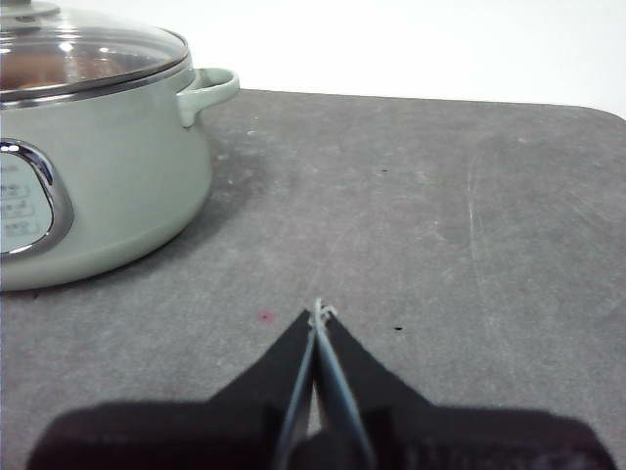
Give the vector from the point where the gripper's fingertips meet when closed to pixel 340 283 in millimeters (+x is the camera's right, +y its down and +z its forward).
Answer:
(14, 7, 203)

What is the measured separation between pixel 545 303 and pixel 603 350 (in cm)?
4.7

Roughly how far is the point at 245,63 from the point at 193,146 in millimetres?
444

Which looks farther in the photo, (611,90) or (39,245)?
(611,90)

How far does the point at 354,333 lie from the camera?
28.5cm

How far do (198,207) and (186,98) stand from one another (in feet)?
0.29

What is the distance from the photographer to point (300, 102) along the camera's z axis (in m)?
0.69

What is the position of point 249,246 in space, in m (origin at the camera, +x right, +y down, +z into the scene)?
(-0.058, 0.010, 0.361)

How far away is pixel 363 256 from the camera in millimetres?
355

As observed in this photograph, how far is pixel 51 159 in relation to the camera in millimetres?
246

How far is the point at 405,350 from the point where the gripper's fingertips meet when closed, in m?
0.17

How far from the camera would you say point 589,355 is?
0.28 m

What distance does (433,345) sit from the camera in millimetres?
279

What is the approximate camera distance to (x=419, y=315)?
299mm

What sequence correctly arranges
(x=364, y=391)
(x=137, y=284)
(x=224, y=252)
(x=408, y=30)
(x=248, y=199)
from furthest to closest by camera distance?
(x=408, y=30), (x=248, y=199), (x=224, y=252), (x=137, y=284), (x=364, y=391)

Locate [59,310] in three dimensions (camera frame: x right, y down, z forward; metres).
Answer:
(-0.173, 0.051, 0.293)

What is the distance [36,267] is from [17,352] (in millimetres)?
51

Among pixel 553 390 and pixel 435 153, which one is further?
pixel 435 153

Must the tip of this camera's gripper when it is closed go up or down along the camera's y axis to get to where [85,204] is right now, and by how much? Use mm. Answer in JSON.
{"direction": "up", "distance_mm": 47}

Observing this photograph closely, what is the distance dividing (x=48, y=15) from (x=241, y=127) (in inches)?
11.76

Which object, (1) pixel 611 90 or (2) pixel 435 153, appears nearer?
(2) pixel 435 153

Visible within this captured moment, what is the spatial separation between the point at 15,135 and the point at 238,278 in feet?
0.53

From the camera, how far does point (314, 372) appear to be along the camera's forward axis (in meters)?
0.12

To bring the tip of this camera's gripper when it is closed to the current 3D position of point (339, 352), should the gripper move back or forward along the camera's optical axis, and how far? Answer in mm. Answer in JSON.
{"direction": "back", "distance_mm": 23}

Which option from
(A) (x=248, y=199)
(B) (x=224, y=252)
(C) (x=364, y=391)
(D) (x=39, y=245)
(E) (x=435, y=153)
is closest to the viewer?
(C) (x=364, y=391)

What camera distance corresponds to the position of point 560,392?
25.3 cm

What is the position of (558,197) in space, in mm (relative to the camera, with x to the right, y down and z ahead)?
(240, -37, 449)
